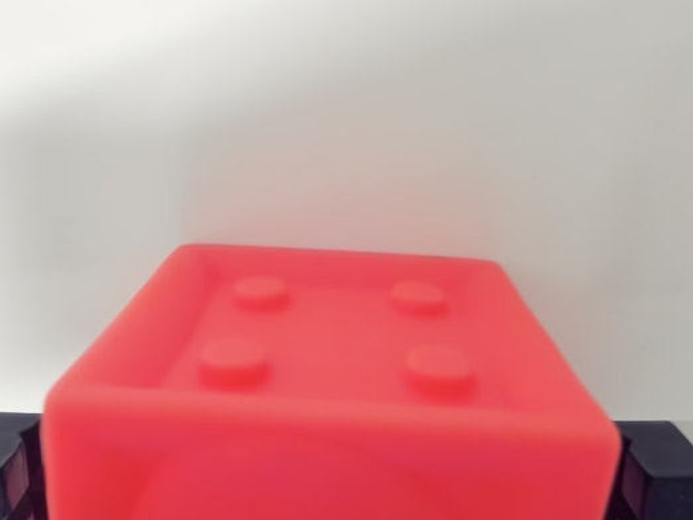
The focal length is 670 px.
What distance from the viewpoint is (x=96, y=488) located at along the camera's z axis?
0.225 feet

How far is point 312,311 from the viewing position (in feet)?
0.299

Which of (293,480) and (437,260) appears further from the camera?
(437,260)

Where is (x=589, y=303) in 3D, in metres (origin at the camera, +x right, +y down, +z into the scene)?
(0.041, 0.007, 0.115)

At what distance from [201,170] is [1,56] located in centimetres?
3.4

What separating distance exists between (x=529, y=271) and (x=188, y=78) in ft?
0.208

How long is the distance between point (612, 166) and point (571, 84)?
0.015m

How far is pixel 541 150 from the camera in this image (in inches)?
4.24

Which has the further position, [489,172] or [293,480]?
[489,172]

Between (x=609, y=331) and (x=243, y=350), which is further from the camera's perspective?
(x=609, y=331)

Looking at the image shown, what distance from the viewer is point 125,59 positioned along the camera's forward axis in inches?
4.08

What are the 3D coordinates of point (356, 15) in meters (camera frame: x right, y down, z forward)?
(0.001, -0.037, 0.102)

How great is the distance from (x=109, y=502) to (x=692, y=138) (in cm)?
9.8

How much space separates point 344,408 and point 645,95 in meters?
0.072

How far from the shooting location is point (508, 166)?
0.108 metres

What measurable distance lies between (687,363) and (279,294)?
74mm

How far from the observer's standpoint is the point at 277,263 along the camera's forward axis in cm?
10.4

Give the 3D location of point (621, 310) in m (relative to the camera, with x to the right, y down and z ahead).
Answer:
(0.047, 0.008, 0.116)

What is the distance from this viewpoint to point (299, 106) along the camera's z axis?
0.347 feet

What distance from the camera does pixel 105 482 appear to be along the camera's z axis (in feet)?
0.224

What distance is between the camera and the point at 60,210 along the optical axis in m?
0.110
